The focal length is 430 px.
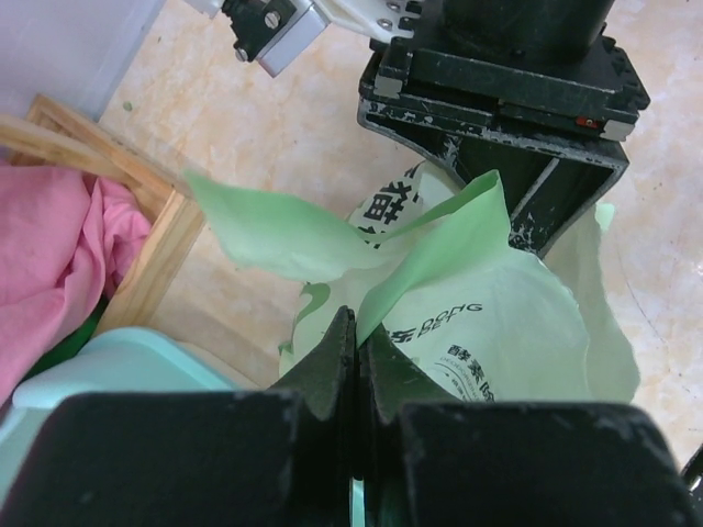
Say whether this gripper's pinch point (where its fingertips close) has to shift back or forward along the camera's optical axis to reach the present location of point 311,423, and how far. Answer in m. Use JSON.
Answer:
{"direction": "back", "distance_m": 0.108}

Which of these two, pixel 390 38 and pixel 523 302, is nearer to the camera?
pixel 390 38

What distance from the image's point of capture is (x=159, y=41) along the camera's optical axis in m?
0.507

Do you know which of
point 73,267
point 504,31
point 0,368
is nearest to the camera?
point 504,31

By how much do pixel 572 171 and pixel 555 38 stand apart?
53 millimetres

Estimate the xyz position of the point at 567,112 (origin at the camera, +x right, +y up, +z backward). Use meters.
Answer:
(0.070, 0.051, -0.142)

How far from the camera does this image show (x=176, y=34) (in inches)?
19.74

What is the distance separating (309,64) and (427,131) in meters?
0.342

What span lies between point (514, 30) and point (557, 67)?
0.019 m

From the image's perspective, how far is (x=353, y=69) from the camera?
443mm

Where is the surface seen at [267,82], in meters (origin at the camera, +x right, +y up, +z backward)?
(-0.098, 0.198, -0.467)

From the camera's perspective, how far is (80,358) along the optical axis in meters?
0.341

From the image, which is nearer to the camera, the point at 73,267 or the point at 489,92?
the point at 489,92

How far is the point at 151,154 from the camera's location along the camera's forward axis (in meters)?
0.500

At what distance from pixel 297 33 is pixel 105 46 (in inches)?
18.72

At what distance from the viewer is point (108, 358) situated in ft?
1.142

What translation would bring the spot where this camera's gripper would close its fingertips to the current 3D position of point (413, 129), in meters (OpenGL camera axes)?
(0.021, 0.071, -0.015)

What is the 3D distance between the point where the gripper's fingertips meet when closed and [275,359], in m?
0.319

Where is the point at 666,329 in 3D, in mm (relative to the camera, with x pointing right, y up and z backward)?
(262, -56, -360)

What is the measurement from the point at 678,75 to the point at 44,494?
487 millimetres

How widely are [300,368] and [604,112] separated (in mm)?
128

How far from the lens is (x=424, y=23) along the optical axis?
15.2cm

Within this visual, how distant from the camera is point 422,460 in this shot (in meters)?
0.031

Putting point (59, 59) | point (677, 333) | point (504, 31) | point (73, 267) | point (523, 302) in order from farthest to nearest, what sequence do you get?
1. point (59, 59)
2. point (73, 267)
3. point (677, 333)
4. point (523, 302)
5. point (504, 31)

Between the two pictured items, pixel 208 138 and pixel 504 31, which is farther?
pixel 208 138

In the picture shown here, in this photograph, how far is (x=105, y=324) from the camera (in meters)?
0.438

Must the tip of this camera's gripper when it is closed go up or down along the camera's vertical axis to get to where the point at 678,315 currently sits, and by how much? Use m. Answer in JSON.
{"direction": "down", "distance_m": 0.024}
